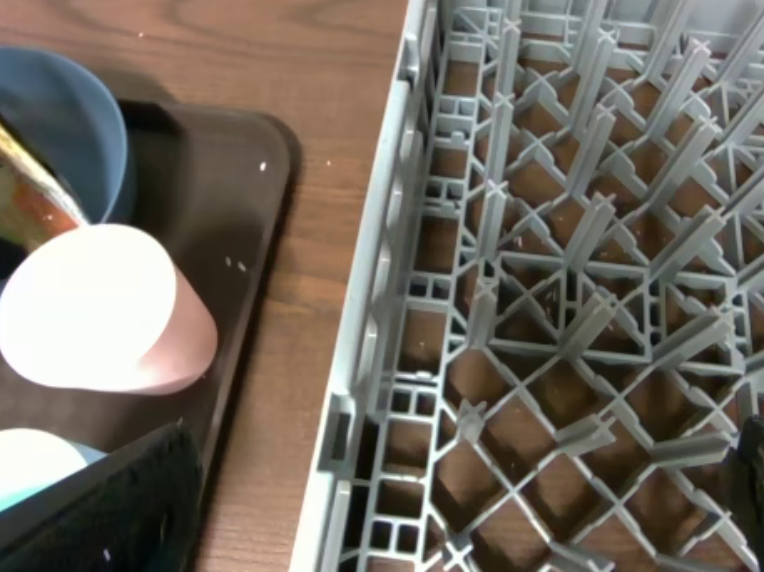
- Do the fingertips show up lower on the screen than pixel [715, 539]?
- No
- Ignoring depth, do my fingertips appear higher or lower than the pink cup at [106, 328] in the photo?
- Lower
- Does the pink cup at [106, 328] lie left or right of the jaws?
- Left
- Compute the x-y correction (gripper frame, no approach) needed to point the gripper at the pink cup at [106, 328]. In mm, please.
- Left by 154 mm and down by 50 mm
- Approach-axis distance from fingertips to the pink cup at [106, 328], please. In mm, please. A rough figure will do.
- Around 130 mm
